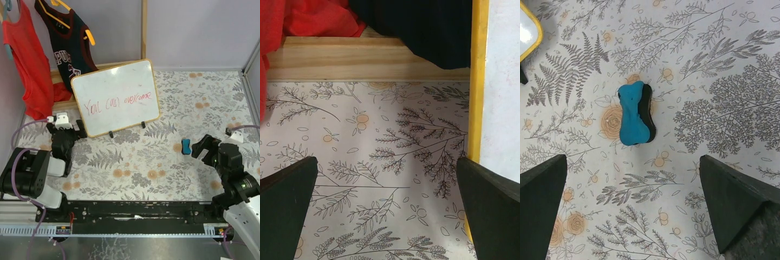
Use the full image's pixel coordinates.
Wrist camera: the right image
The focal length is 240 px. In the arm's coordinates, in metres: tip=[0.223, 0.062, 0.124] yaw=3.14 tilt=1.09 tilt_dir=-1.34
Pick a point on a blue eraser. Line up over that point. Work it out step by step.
Blue eraser: pixel (635, 113)
Spot straight below the gripper: (679, 164)
Gap right in the picture: about -0.044 m
Gap up in the picture: about 0.057 m
Picture right, in the arm's axes = (cos(yaw), sin(yaw)) = (cos(3.14), sin(3.14)) = (-1.000, 0.002)
Picture up, in the arm's axes = (-sin(yaw), cos(yaw)) = (-0.002, -1.000)
Move = gap right * picture right + gap up * picture up = -0.044 * (-1.000, 0.002) + 0.057 * (-0.002, -1.000) = (0.044, -0.057) m
Target = tip + move = (0.223, 0.062) + (0.044, -0.057) = (0.267, 0.005) m
Distance to move = sqrt(0.044^2 + (-0.057)^2) = 0.072 m
Already lined up (within 0.02 m)? 0.072 >= 0.02, so no
